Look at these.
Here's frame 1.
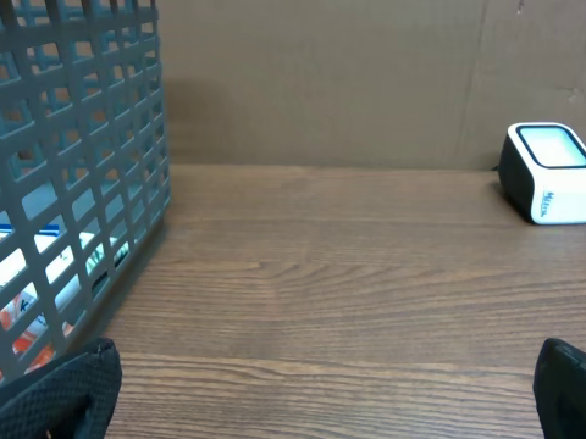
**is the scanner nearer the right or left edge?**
right

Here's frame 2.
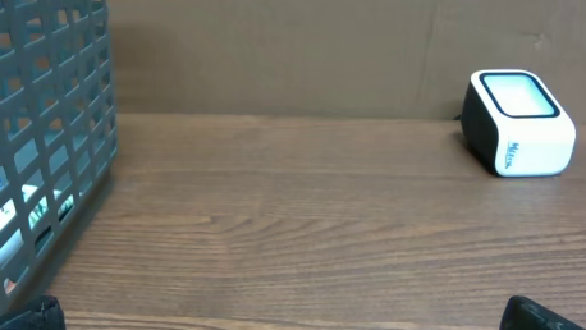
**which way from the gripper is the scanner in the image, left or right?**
right

